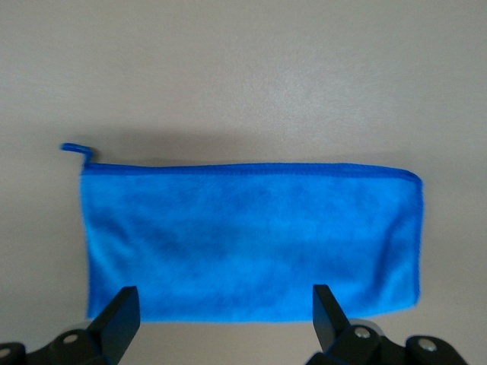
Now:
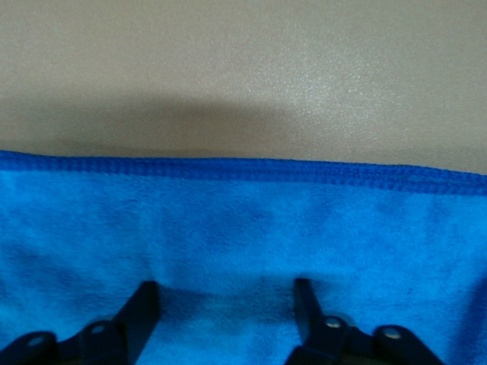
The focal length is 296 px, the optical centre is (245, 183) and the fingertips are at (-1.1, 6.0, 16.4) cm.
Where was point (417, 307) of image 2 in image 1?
[356, 242]
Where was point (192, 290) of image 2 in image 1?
[229, 239]
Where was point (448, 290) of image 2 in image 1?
[372, 231]
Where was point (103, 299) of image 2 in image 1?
[178, 244]
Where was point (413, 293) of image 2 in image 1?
[353, 234]
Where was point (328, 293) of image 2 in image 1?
[305, 236]
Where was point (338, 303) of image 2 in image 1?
[311, 241]
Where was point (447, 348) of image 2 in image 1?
[374, 265]
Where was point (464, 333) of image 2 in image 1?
[382, 255]
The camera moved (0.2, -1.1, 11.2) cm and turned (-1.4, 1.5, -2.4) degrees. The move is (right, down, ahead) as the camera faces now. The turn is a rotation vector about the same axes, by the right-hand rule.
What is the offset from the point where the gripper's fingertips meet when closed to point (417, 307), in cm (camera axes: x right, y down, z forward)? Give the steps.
Same point in image 1: (356, 242)
Lens distortion: small
Corrected for the turn = (356, 242) rotated by (1.4, -1.5, 2.4) degrees = (344, 238)
Parallax in x = 344 − 417 = -73 px
Pixels from centre = 344 − 245 = 99 px
Depth = (focal length × move right − pixels from centre × move ahead) ÷ parallax = (296 × 0.2 − 99 × 11.2) ÷ (-73) = (59.2 − 1108.8) ÷ (-73) = -1049.6 ÷ (-73) = 14.4 cm
Right of the camera = (x − centre x) × depth ÷ focal length = (417 − 245) × 14.4 ÷ 296 = 8.4 cm
Down from the camera = (y − centre y) × depth ÷ focal length = (307 − 183) × 14.4 ÷ 296 = 6.0 cm
From the fingertips = (right, down, depth) − fingertips = (8.4, 6.0, 14.4) − (-1.1, 6.0, 16.4) = (9.5, 0.0, -2.0) cm
Would the fingertips close on that exact spot? no
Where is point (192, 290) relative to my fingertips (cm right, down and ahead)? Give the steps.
Same point in image 1: (229, 239)
Lens distortion: small
Corrected for the turn = (229, 239) rotated by (1.4, -1.5, 2.4) degrees = (219, 231)
Parallax in y = 231 − 290 = -59 px
Pixels from centre = 231 − 183 = 48 px
Depth = (focal length × move down − pixels from centre × move ahead) ÷ parallax = (296 × (-1.1) − 48 × 11.2) ÷ (-59) = (-325.6 − 537.6) ÷ (-59) = -863.2 ÷ (-59) = 14.6 cm
Right of the camera = (x − centre x) × depth ÷ focal length = (192 − 245) × 14.6 ÷ 296 = -2.6 cm
Down from the camera = (y − centre y) × depth ÷ focal length = (290 − 183) × 14.6 ÷ 296 = 5.3 cm
From the fingertips = (right, down, depth) − fingertips = (-2.6, 5.3, 14.6) − (-1.1, 6.0, 16.4) = (-1.5, -0.7, -1.8) cm
Would the fingertips close on that exact spot? yes
